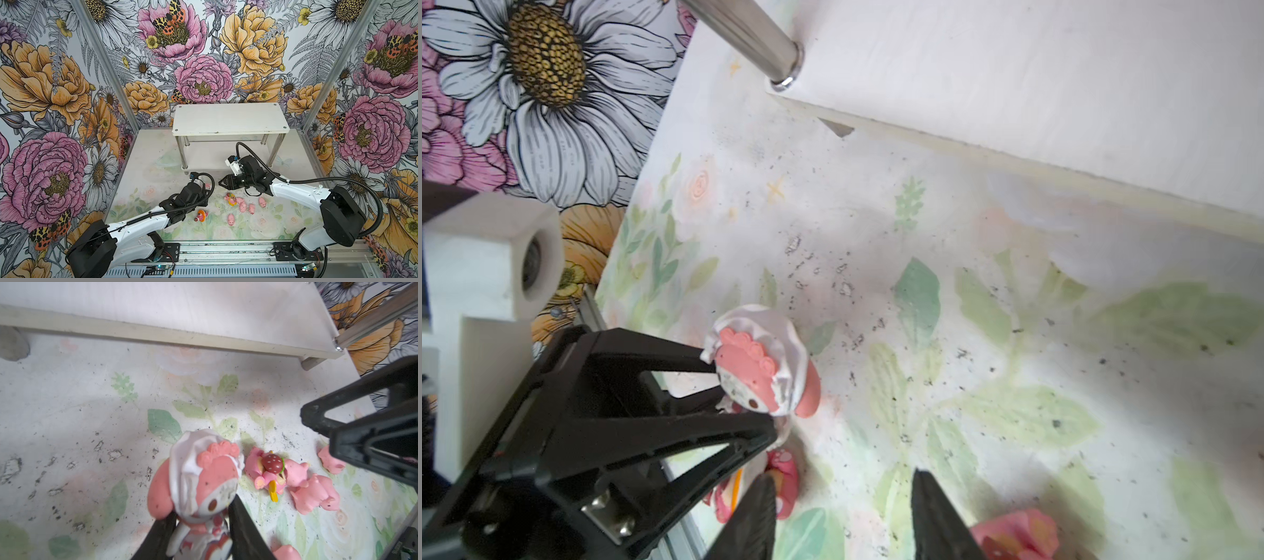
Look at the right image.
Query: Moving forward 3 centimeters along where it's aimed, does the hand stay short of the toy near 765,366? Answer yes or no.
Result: Yes.
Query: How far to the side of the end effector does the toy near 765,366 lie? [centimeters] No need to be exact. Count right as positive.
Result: -3
